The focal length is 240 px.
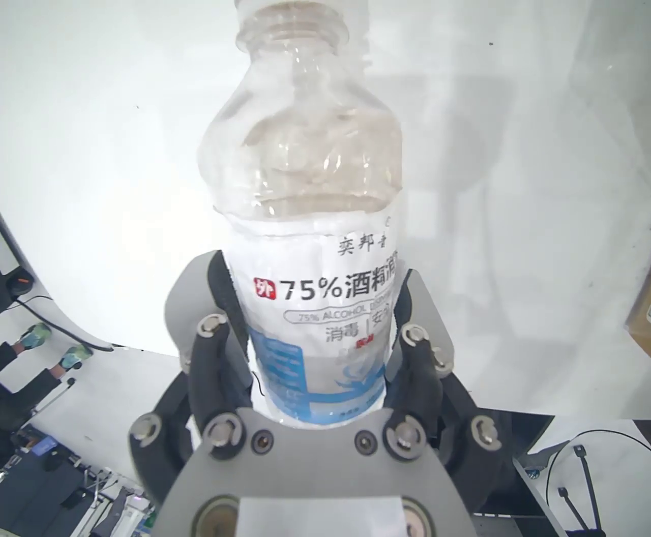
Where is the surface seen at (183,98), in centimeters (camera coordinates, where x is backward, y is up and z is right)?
(-11.0, 8.2, -6.3)

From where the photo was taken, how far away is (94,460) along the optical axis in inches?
93.89

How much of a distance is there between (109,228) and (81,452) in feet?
12.627

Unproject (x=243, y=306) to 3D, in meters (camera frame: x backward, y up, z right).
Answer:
(-0.094, -0.013, -0.028)

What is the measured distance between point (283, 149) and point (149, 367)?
72.19 inches

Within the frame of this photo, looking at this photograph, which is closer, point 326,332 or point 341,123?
point 341,123

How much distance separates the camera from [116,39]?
0.101 metres

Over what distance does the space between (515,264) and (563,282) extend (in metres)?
0.028

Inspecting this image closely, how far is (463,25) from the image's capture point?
0.078m

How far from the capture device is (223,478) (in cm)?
5.0

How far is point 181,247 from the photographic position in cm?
15.6

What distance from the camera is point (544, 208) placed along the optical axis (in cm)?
10.3

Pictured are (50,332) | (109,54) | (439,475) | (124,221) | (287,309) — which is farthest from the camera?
(50,332)

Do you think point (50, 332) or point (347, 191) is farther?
point (50, 332)

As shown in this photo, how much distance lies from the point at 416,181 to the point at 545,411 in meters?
0.200

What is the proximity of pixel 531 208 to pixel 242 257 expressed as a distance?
0.125 metres

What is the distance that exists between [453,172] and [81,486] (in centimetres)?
491.5

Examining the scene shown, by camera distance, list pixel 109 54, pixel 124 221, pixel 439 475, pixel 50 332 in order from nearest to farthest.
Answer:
1. pixel 439 475
2. pixel 109 54
3. pixel 124 221
4. pixel 50 332

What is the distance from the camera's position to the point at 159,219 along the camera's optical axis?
0.148 metres

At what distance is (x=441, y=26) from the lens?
0.080m

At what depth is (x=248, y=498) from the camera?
0.047 metres

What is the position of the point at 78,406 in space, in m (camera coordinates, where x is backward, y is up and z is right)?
(-1.980, -1.188, -2.119)

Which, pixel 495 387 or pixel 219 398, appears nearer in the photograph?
pixel 219 398
